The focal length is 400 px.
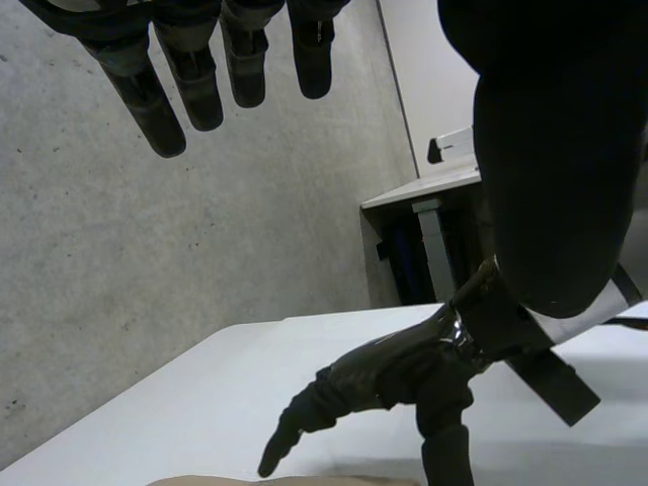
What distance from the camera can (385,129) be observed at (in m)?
2.285

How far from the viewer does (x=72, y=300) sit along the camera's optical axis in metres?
0.669

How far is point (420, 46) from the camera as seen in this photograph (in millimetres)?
2357

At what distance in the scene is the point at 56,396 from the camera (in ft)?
2.045

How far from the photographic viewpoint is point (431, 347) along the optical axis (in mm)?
250

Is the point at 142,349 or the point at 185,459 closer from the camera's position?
the point at 185,459

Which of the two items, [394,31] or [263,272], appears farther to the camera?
[394,31]

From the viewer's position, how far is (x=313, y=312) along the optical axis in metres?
1.325

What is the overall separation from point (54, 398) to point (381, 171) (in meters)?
1.768

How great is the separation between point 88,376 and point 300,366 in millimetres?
373

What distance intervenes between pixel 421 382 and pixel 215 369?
0.528 m

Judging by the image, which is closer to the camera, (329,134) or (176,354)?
(176,354)

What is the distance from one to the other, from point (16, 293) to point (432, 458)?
65.0cm

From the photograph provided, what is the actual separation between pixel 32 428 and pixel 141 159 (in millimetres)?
520

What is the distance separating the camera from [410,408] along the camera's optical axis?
426 millimetres

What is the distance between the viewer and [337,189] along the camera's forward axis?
5.326ft

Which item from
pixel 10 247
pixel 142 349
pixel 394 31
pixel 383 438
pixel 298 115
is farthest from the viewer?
pixel 394 31

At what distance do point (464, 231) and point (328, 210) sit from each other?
2.897 ft

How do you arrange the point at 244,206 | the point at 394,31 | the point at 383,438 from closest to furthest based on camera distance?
the point at 383,438 < the point at 244,206 < the point at 394,31

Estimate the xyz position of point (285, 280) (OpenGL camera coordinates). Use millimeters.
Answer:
(-121, -105, -1208)

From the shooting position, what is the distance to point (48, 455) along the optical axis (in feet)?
1.814

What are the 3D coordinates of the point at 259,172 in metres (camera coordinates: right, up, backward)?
(-0.195, 0.221, -1.188)

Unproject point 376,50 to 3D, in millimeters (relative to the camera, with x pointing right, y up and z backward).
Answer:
(305, 1172, -2359)
